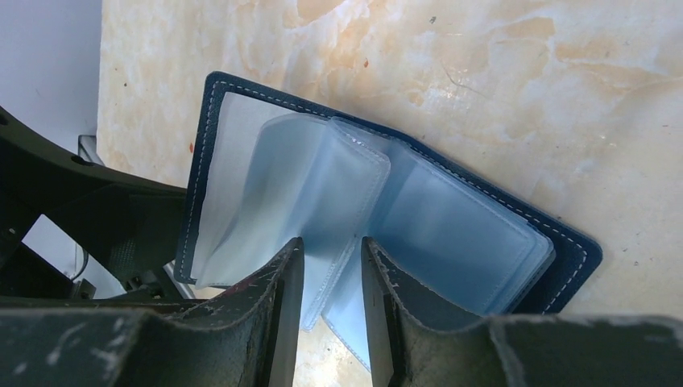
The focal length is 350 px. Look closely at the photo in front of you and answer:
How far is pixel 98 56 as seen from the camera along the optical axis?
1.432ft

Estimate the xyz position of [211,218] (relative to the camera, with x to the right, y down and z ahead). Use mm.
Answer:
(-56, 10, 149)

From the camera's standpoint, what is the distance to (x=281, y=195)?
0.479ft

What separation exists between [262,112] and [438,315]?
0.324ft

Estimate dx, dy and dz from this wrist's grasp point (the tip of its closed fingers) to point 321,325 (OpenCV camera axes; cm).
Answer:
(-0.7, 5.1, 4.3)

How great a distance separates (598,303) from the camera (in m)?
0.106

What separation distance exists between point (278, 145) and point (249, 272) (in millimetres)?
64

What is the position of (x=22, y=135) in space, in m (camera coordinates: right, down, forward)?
(-0.134, -0.025, 0.144)

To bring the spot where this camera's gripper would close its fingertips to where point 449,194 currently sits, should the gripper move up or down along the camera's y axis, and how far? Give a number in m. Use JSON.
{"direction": "up", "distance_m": 0.021}

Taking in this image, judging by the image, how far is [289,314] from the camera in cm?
10.0

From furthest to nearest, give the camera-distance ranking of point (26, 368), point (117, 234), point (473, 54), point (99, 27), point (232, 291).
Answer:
point (99, 27) > point (117, 234) > point (473, 54) > point (232, 291) > point (26, 368)

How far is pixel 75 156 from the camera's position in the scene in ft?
0.520

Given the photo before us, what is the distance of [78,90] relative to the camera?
17.35 inches

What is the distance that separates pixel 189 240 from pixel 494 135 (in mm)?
131

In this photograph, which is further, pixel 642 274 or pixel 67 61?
pixel 67 61

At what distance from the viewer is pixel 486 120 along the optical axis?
12.3cm

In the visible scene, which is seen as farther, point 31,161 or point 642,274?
point 31,161

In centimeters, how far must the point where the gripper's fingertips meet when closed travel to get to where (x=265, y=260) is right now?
3.4

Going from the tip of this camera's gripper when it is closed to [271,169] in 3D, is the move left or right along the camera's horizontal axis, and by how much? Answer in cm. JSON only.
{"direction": "left", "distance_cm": 2.5}

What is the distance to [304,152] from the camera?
0.458 ft

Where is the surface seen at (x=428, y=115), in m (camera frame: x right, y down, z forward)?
(0.034, -0.032, 0.137)

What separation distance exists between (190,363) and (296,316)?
78 millimetres

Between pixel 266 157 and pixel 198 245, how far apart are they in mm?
53

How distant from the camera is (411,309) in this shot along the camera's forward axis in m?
0.076

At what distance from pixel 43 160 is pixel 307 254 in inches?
4.53

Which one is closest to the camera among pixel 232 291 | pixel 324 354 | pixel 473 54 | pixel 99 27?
pixel 232 291

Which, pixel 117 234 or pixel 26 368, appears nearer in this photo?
pixel 26 368
